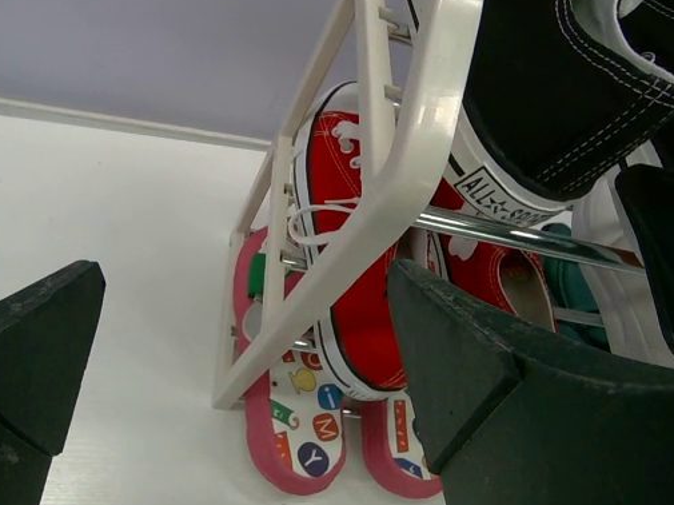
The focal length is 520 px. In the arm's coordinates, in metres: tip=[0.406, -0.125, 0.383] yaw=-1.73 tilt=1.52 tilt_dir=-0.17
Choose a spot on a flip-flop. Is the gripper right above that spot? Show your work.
Flip-flop: pixel (294, 417)
Where the gripper would land: (135, 478)
Gap right in the picture ≈ 0.119 m
Gap up in the picture ≈ 0.041 m
Picture right, in the arm's axes = (cos(yaw), sin(yaw)) = (cos(-1.73), sin(-1.73)) = (-0.159, -0.987)
Picture up, in the arm's axes = (-sin(yaw), cos(yaw)) = (0.987, -0.159)
Move = gap right * picture right + gap up * picture up = 0.119 * (-0.159, -0.987) + 0.041 * (0.987, -0.159) = (0.022, -0.124) m
Goal = tip + move = (0.406, -0.125) + (0.022, -0.124) = (0.428, -0.249) m
Distance to move = sqrt(0.022^2 + (-0.124)^2) = 0.126 m
Lined up (within 0.02 m)? 0.126 >= 0.02, so no
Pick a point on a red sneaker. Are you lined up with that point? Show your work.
Red sneaker: pixel (357, 344)
Where the gripper would land: (135, 478)
Gap right in the picture ≈ 0.103 m
Gap up in the picture ≈ 0.042 m
Picture right, in the arm's axes = (cos(yaw), sin(yaw)) = (cos(-1.73), sin(-1.73)) = (-0.159, -0.987)
Picture up, in the arm's axes = (-sin(yaw), cos(yaw)) = (0.987, -0.159)
Move = gap right * picture right + gap up * picture up = 0.103 * (-0.159, -0.987) + 0.042 * (0.987, -0.159) = (0.025, -0.108) m
Goal = tip + move = (0.406, -0.125) + (0.025, -0.108) = (0.431, -0.233) m
Distance to move = sqrt(0.025^2 + (-0.108)^2) = 0.111 m
Lined up (within 0.02 m)? 0.111 >= 0.02, so no
